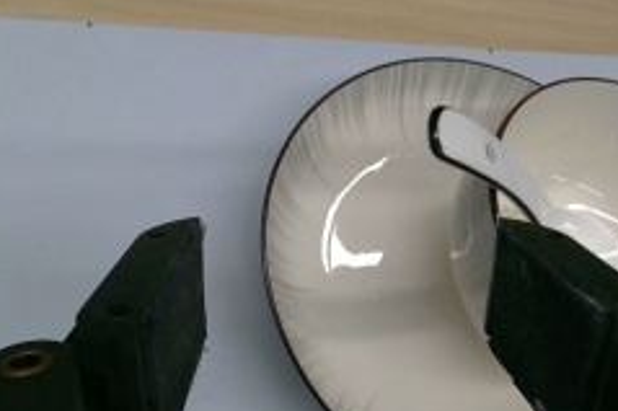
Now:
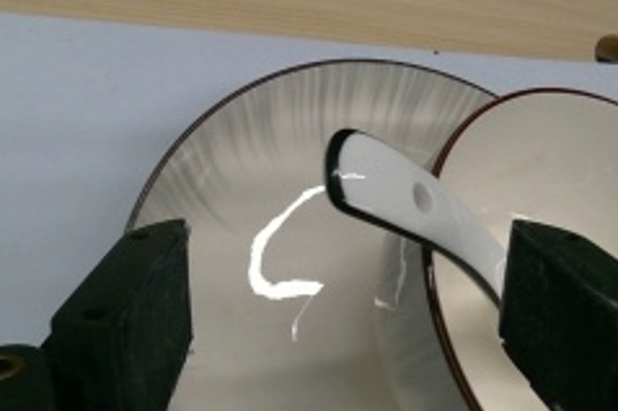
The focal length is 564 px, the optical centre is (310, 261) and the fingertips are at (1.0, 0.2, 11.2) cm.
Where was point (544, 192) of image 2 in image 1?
[578, 158]
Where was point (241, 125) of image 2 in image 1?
[343, 110]
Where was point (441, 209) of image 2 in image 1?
[504, 162]
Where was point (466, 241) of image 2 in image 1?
[522, 188]
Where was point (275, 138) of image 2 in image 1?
[366, 120]
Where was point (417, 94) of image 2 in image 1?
[477, 84]
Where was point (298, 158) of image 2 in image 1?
[382, 136]
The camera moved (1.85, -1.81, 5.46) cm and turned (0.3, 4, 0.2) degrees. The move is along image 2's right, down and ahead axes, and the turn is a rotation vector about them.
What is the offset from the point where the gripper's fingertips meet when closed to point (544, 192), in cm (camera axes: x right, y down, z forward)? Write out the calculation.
Same point in image 1: (578, 158)
Lens distortion: small
Corrected for the turn = (578, 158) rotated by (-0.3, -4, -0.2) degrees = (531, 163)
Parallax in y = 163 − 192 = -29 px
Pixels from centre = 163 − 261 = -98 px
Depth = (focal length × move down − pixels from centre × move ahead) / parallax = (564 × (-1.81) − (-98) × 5.46) / (-29) = (-1020.84 − (-535.08)) / (-29) = -485.76 / (-29) = 16.8 cm
Right of the camera = (x − centre x) × depth / focal length = (544 − 310) × 16.8 / 564 = 7.0 cm
Down from the camera = (y − centre y) × depth / focal length = (192 − 261) × 16.8 / 564 = -2.1 cm
From the fingertips = (right, down, depth) − fingertips = (7.0, -2.1, 16.8) − (1.0, 0.2, 11.2) = (6.0, -2.3, 5.6) cm
Between the fingers? no
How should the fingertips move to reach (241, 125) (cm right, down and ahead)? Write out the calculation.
Same point in image 1: (343, 110)
Lens distortion: small
Corrected for the turn = (343, 110) rotated by (-0.3, -4, -0.2) degrees = (303, 113)
Parallax in x = 303 − 241 = 62 px
Pixels from centre = 303 − 310 = -7 px
Depth = (focal length × move right − pixels from centre × move ahead) / parallax = (564 × 1.85 − (-7) × 5.46) / 62 = (1043.4 − (-38.22)) / 62 = 1081.62 / 62 = 17.4 cm
Right of the camera = (x − centre x) × depth / focal length = (241 − 310) × 17.4 / 564 = -2.1 cm
Down from the camera = (y − centre y) × depth / focal length = (125 − 261) × 17.4 / 564 = -4.2 cm
From the fingertips = (right, down, depth) − fingertips = (-2.1, -4.2, 17.4) − (1.0, 0.2, 11.2) = (-3.1, -4.4, 6.2) cm
Between the fingers? no
